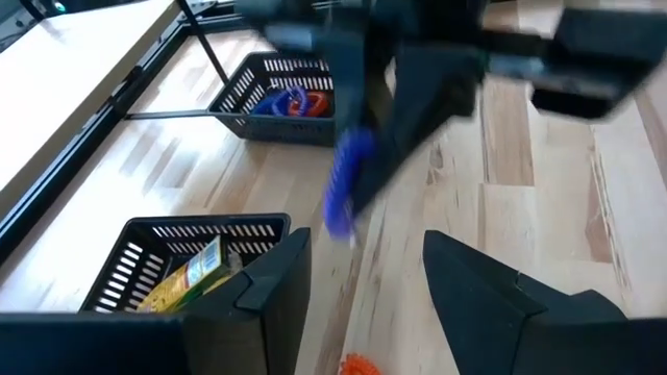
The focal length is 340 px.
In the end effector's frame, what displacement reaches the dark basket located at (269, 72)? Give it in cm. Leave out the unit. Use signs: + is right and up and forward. -9.5, 5.0, 35.3
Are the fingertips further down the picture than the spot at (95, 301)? no
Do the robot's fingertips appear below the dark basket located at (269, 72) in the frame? yes
